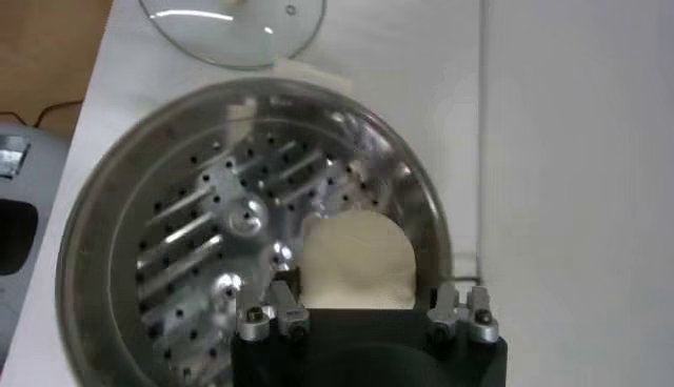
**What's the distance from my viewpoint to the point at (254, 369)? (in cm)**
Somewhere near 13.3 cm.

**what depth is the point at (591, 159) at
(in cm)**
Its depth is about 50.0 cm.

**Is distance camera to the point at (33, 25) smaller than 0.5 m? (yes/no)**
No

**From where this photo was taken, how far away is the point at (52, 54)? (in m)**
The camera is 1.041 m from the point at (52, 54).

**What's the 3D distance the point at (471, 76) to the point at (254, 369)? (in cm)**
Roughly 58.2 cm in a straight line.

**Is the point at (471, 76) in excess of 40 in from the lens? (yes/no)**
No

